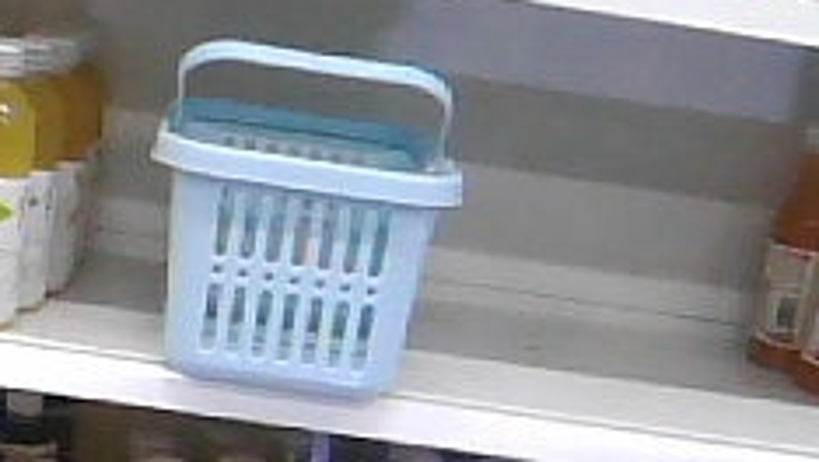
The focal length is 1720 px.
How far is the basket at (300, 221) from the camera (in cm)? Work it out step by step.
Real span: about 14.9 cm
Opposite edges: (168, 203), (432, 240)
Apparent span = sqrt((432 - 168)^2 + (240 - 203)^2) = 267 px
Distance from the camera = focal length * real span / apparent span = 1720 * 14.9 / 267 = 96.0 cm
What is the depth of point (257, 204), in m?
0.95
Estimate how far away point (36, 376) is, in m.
1.01
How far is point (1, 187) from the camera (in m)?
1.01
